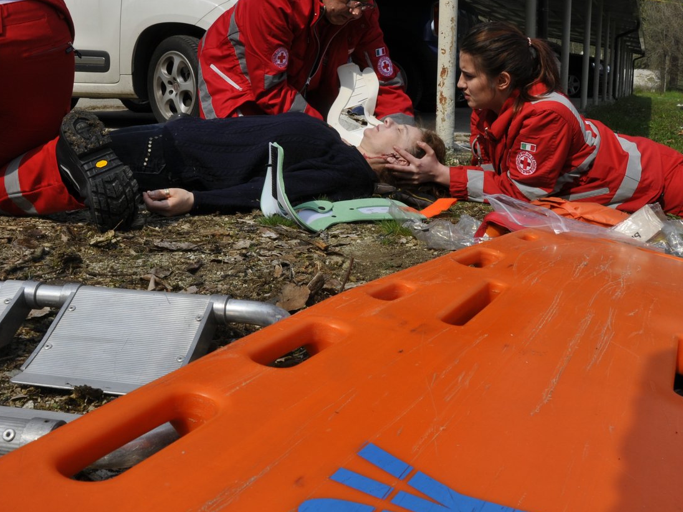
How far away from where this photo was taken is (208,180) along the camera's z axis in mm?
3129

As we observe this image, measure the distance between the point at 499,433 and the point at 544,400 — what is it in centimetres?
15

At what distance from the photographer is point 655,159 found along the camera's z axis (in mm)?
3169

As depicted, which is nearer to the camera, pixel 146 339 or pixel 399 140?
pixel 146 339

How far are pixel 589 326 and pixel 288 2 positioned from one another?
2.72 meters

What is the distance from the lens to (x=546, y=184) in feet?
10.1

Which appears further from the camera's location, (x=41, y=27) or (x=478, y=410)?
(x=41, y=27)

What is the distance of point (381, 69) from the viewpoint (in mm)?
4137

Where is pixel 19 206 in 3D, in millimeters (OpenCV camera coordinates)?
(-1258, -196, 2736)

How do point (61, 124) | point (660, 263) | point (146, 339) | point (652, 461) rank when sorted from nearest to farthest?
1. point (652, 461)
2. point (146, 339)
3. point (660, 263)
4. point (61, 124)

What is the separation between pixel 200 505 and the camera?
79 cm

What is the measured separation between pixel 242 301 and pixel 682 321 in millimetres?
1013

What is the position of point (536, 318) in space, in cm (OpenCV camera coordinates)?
(43, 14, 144)

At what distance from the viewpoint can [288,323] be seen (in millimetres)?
1338

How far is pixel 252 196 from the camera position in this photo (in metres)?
3.11

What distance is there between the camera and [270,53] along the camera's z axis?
3.53 metres

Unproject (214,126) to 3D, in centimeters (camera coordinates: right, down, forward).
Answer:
(-57, -59, 307)

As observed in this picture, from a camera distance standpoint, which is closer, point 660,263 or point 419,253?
point 660,263

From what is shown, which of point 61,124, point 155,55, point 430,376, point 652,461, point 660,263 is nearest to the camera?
point 652,461

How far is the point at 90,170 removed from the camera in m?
2.45

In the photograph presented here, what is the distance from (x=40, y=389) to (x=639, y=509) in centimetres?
123

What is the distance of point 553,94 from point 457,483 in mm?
2630

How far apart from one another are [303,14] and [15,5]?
1503 millimetres
